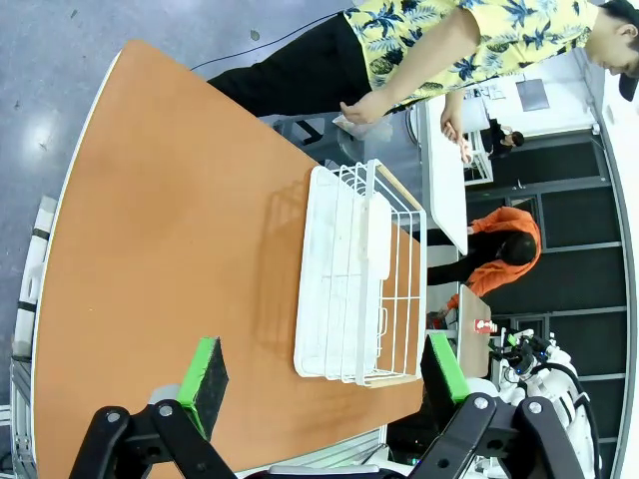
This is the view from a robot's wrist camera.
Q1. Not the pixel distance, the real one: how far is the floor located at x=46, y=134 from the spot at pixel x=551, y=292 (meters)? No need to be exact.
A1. about 5.35 meters

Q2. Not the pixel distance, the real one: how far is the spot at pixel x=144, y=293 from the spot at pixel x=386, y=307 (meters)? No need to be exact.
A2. about 0.69 meters

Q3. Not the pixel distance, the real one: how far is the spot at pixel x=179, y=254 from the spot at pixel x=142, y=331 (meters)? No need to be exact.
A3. about 0.11 meters

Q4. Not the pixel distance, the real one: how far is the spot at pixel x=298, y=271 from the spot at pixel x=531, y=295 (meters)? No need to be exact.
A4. about 4.82 meters

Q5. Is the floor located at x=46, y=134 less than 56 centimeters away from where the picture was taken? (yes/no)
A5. no

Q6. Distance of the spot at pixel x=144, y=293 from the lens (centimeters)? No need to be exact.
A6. about 41 centimeters

